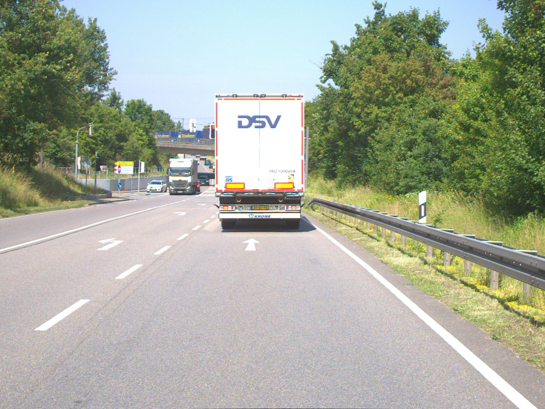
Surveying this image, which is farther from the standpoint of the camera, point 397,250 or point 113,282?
point 397,250

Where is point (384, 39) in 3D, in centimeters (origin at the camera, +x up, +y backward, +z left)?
(1083, -7682, -738)

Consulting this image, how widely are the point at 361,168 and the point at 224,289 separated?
6340cm

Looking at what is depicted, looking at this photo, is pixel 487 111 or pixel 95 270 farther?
pixel 487 111

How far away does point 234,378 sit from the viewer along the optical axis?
8.87 metres

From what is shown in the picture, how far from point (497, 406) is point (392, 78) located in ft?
202

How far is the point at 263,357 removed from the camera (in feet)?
33.0

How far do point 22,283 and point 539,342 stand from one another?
8309 mm

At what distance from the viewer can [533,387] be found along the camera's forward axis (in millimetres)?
8547

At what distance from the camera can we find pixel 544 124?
26.2 meters

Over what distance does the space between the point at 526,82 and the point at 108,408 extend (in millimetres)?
23045

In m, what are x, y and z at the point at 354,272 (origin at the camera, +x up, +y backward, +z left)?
(-1.09, -18.87, -1.33)

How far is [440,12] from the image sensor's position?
7768 cm

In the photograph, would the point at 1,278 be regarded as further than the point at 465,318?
Yes

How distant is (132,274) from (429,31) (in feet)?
200

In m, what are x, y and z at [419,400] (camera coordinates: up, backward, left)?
(-1.34, -8.01, -1.01)

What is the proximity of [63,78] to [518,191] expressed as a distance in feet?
150

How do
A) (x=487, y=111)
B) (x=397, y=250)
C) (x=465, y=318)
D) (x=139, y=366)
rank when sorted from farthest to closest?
1. (x=487, y=111)
2. (x=397, y=250)
3. (x=465, y=318)
4. (x=139, y=366)

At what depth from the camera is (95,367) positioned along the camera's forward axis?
30.7ft

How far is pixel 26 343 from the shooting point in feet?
35.3

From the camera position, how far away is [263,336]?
11275mm

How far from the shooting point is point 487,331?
11702 millimetres

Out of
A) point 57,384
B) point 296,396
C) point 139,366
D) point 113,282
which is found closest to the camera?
point 296,396
